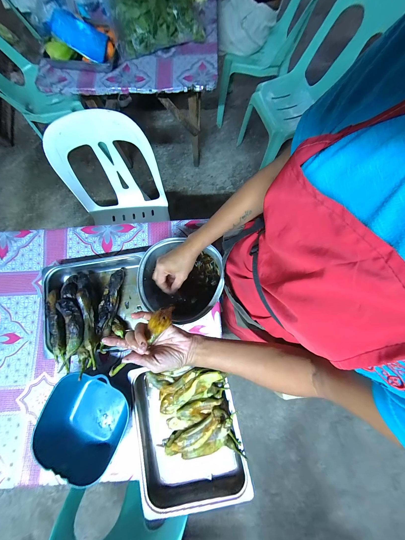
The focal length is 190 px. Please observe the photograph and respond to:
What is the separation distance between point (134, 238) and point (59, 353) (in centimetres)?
37.4

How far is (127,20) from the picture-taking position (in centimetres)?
71.8

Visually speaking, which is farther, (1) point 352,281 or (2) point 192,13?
(2) point 192,13

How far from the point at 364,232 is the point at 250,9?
1.550m

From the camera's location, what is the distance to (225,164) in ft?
4.791

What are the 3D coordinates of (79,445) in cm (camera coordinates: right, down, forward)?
(-31.3, 44.3, 51.3)

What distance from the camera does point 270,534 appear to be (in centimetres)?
115.8

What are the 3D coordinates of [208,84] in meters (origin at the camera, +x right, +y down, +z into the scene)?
(0.028, -0.796, 0.783)

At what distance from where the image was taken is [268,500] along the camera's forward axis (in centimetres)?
114.3

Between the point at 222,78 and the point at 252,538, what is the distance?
2.788m

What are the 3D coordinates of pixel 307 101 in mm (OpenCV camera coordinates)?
(594, -957, 1035)

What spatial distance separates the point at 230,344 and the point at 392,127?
33.5 cm

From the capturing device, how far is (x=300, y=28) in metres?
0.937

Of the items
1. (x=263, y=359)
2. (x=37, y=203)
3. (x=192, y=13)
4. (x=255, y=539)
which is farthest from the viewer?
(x=37, y=203)

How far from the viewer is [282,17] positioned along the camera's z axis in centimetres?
106.2

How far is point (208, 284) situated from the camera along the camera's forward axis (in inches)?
21.33

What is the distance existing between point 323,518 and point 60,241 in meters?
1.915

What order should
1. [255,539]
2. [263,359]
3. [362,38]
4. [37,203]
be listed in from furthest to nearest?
[37,203] > [255,539] > [362,38] > [263,359]

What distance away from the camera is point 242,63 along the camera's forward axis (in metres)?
1.130

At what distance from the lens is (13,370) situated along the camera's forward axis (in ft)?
1.925

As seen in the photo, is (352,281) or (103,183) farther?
(103,183)

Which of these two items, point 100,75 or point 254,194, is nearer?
point 254,194

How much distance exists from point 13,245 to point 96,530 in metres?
1.555
